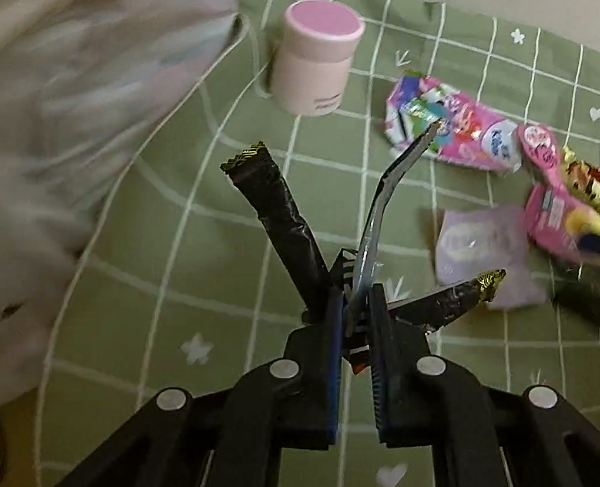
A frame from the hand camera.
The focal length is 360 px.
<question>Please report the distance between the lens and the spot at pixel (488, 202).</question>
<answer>225 mm.</answer>
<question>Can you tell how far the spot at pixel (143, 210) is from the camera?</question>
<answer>163 mm.</answer>
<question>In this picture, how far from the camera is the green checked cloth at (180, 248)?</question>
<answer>180 mm.</answer>
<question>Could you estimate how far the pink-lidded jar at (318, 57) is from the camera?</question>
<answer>190 mm.</answer>
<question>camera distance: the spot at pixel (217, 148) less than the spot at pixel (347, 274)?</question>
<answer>No.</answer>
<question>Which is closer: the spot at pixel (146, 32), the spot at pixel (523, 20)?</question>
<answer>The spot at pixel (146, 32).</answer>
